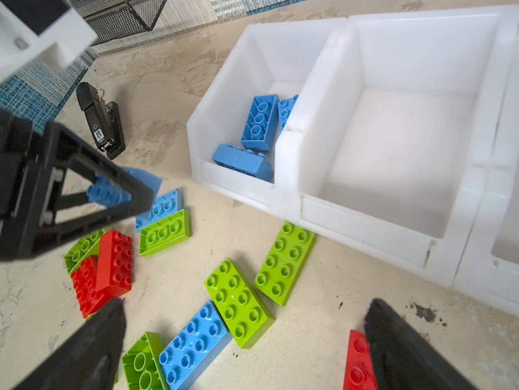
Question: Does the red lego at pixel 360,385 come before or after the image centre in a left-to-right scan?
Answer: after

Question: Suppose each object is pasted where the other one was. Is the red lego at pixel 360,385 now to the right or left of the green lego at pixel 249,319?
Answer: left

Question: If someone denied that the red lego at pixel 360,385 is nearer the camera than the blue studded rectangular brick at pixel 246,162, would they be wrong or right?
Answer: wrong

